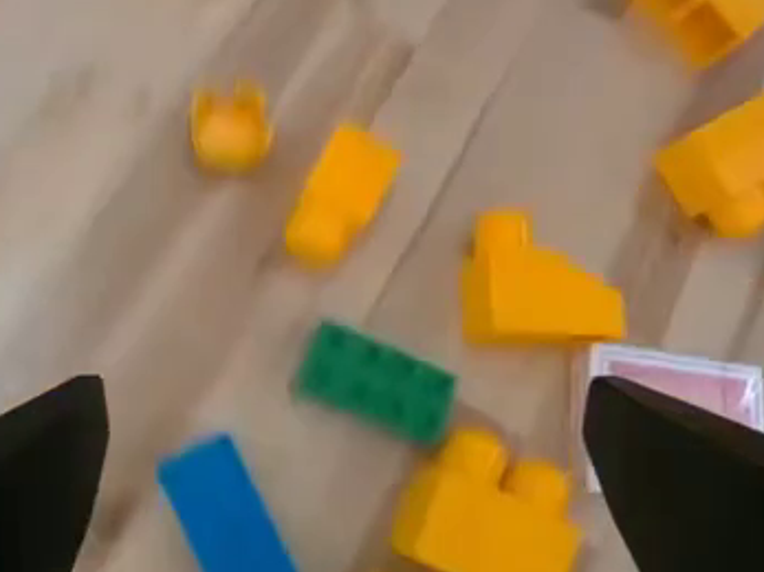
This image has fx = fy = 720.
1. Which way, left or right, should the blue brick at pixel (245,555) be dragged across the image to reach the green brick at pixel (375,381)?
Right.
2. Taking the blue brick at pixel (245,555) as the starting point, is the green brick at pixel (375,381) up or down in the frame?
Up.
3. Would advancing the gripper 0.067 m along its pointing direction carry the fingertips beyond the point level with the green brick at pixel (375,381)? Write 1 for yes and 0 for no.
0
4. Is 0.3 m forward too far, in the sense that the gripper's fingertips would go past the blue brick at pixel (245,555)? Write 1 for yes and 0 for no.
1
